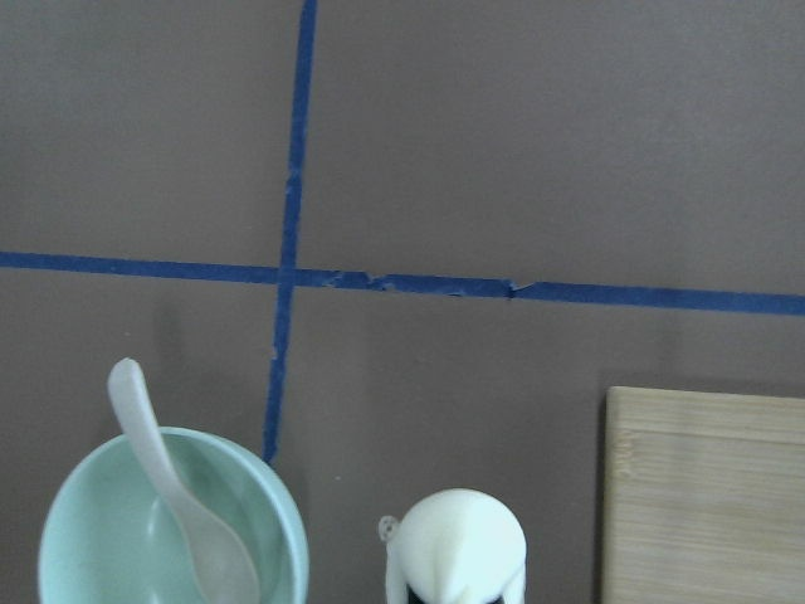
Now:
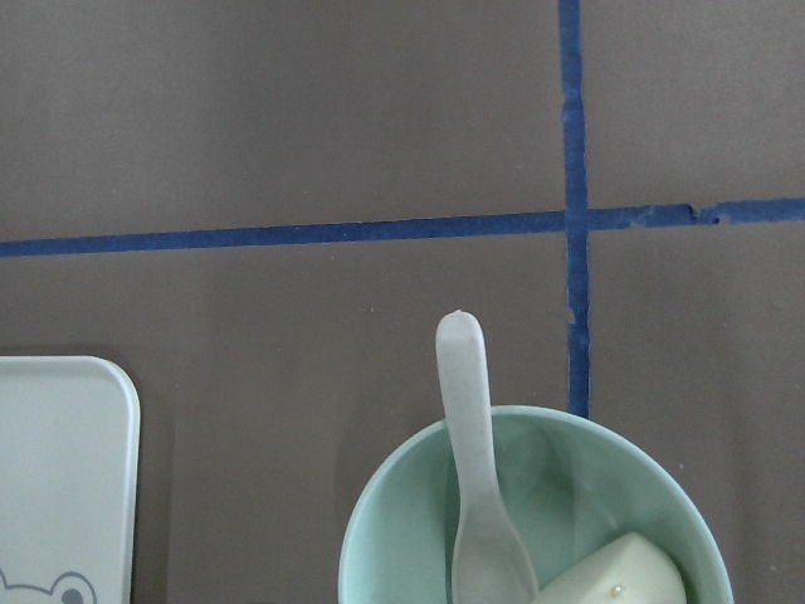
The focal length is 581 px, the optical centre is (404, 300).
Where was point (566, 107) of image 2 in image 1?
[289, 183]
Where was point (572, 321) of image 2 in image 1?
[274, 357]
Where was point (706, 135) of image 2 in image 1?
[385, 219]
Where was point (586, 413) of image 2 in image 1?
[275, 432]
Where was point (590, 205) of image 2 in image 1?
[297, 266]
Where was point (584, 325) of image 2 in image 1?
[282, 361]
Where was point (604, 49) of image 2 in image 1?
[322, 139]
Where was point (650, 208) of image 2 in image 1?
[340, 273]
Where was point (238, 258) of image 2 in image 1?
[28, 280]
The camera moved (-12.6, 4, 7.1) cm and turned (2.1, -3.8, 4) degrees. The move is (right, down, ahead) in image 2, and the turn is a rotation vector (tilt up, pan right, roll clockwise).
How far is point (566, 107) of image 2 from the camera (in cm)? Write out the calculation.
Same point in image 1: (289, 183)
Lens distortion: small
Without the rotation = (289, 183) rotated by (-2.1, 3.8, -4) degrees = (322, 213)
Disparity in x = 322 - 566 = -244 px
Pixels from centre = 322 - 404 = -82 px
Depth = (focal length * move right - pixels from centre * move ahead) / disparity = (581 * (-12.6) - (-82) * 7.1) / (-244) = (-7320.6 - (-582.2)) / (-244) = -6738.4 / (-244) = 27.6 cm
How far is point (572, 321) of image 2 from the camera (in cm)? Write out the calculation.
Same point in image 1: (274, 357)
Lens distortion: small
Without the rotation = (274, 357) rotated by (-2.1, 3.8, -4) degrees = (318, 385)
Disparity in x = 318 - 572 = -254 px
Pixels from centre = 318 - 404 = -86 px
Depth = (focal length * move right - pixels from centre * move ahead) / disparity = (581 * (-12.6) - (-86) * 7.1) / (-254) = (-7320.6 - (-610.6)) / (-254) = -6710 / (-254) = 26.4 cm
